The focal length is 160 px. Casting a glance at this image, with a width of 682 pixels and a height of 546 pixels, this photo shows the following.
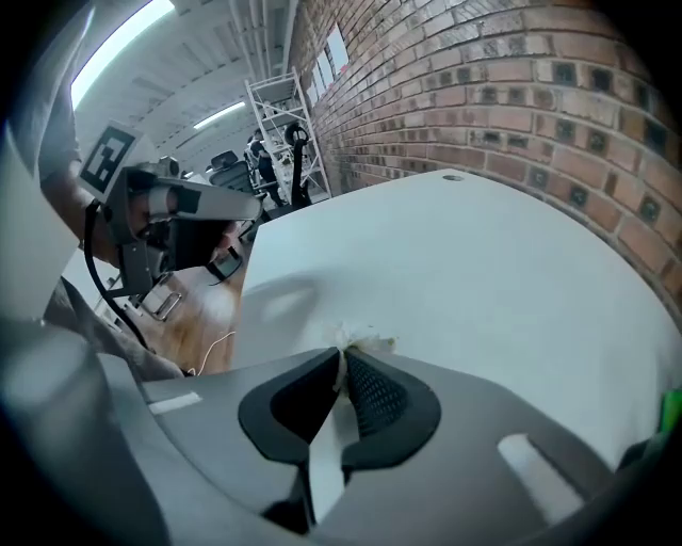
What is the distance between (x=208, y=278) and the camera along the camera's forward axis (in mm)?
1787

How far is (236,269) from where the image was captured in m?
1.73

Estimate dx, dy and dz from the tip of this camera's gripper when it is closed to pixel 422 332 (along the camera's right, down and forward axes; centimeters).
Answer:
(6.9, -0.3, 0.5)

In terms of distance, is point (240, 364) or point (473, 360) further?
point (240, 364)

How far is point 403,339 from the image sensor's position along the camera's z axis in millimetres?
112

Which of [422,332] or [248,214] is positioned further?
[248,214]

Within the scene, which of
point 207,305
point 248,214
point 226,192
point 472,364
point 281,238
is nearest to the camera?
point 472,364

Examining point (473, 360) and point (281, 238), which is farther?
point (281, 238)

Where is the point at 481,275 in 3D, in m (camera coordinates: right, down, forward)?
(0.139, 0.008, 0.131)

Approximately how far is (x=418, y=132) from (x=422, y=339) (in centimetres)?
69.6

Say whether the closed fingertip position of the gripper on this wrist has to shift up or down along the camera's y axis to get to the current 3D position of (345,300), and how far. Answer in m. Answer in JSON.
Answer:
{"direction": "up", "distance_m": 0.022}

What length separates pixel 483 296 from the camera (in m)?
0.12

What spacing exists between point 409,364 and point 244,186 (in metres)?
2.30

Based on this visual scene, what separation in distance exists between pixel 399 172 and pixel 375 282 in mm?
747

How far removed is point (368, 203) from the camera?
1.012ft

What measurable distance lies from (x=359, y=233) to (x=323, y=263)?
0.250ft

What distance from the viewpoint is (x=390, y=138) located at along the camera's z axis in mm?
610

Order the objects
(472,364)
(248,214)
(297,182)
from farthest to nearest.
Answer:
1. (297,182)
2. (248,214)
3. (472,364)

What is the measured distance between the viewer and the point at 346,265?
0.616 feet

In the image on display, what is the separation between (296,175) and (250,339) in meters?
1.16

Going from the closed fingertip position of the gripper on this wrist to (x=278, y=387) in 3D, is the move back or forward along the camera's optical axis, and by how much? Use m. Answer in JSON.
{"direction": "back", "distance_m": 0.052}

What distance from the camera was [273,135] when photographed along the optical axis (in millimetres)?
1761

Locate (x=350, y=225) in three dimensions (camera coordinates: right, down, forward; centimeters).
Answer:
(1.2, -6.9, 25.6)

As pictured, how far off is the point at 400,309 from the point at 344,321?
4.9cm

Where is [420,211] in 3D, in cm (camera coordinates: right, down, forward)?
(12.9, -9.3, 24.3)

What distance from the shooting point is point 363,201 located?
32.3cm

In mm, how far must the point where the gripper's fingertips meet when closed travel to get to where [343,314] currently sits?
37
